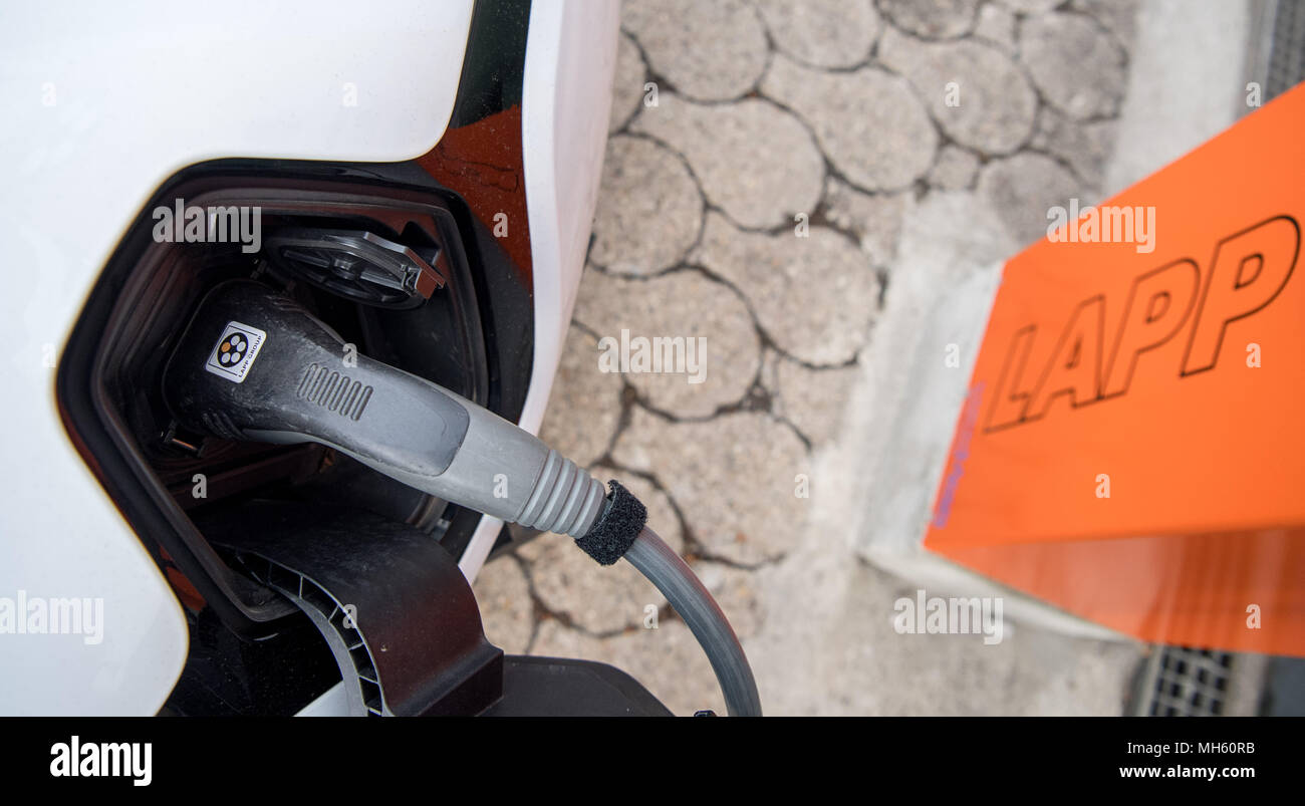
Prompt: What distance separates the round paving stone near (643, 208) from the camera (millimetres)? Use a full sentence.
Response: The camera is separated from the round paving stone near (643, 208) by 1179 millimeters.

Prompt: What distance is there between the spot at pixel (1232, 21) and the spot at pixel (128, 226) (millimetres)? Use a full sentence.
Response: A straight line from the spot at pixel (1232, 21) to the spot at pixel (128, 226) would be 1497 millimeters long.

Prompt: Please verify whether the lens is less than 610 millimeters from the spot at pixel (1232, 21). Write 1 for yes and 0 for no.
Response: 0

Prompt: What's the distance between the spot at pixel (148, 239) and the round paving stone near (643, 208) (millimetres)? Use a full sentence.
Response: The estimated distance from the round paving stone near (643, 208) to the spot at pixel (148, 239) is 693 millimeters.

